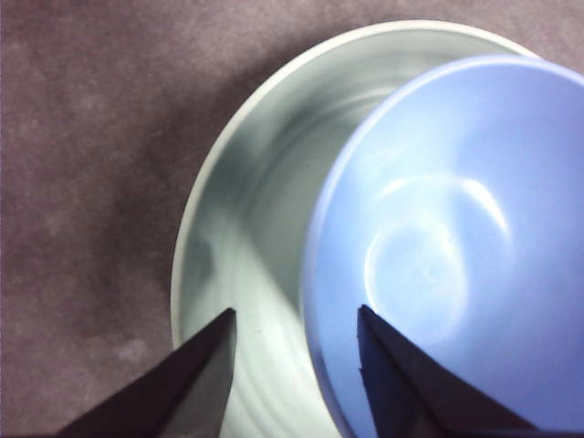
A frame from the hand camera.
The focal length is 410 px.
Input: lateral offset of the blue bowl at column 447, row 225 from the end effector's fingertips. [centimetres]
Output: 6.0 to the right
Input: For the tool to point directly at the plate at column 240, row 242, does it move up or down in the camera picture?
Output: up
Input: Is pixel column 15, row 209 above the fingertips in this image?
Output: yes
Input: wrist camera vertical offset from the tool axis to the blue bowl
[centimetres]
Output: 0.9 up
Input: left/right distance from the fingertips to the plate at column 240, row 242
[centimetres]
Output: 2.2 to the left
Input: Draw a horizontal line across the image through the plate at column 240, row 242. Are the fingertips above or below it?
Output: below
